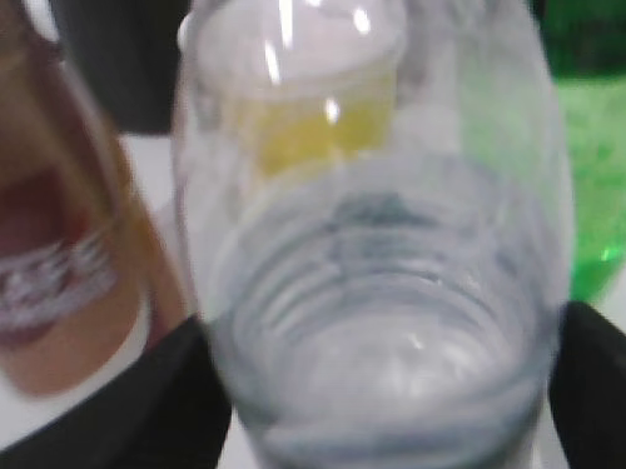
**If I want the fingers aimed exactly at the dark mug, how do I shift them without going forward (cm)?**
Adjust 11.3 centimeters left and 5.1 centimeters up.

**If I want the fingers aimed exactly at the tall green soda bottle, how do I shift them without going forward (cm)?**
Adjust 4.6 centimeters right and 6.2 centimeters up.

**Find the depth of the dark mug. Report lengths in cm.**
It's 26.0 centimeters away.

